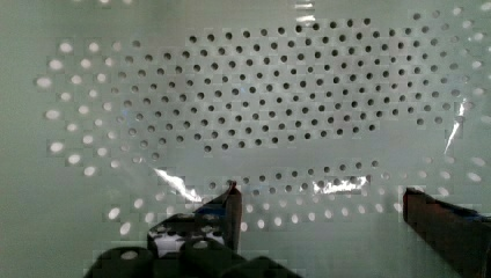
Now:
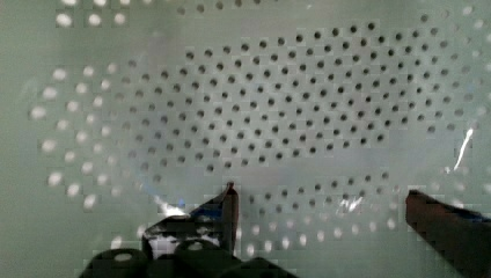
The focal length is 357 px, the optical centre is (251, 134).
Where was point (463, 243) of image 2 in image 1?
on the gripper
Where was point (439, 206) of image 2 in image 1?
on the gripper
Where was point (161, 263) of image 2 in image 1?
on the gripper
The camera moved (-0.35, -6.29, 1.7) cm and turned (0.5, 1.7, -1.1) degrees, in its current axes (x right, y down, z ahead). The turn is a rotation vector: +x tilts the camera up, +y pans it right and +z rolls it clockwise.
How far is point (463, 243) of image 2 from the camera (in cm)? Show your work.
Same point in image 1: it moves with the camera, so can't triangulate
Estimated depth: about 12.8 cm
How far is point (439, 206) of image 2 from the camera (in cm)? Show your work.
Same point in image 1: it moves with the camera, so can't triangulate
Estimated depth: about 14.6 cm
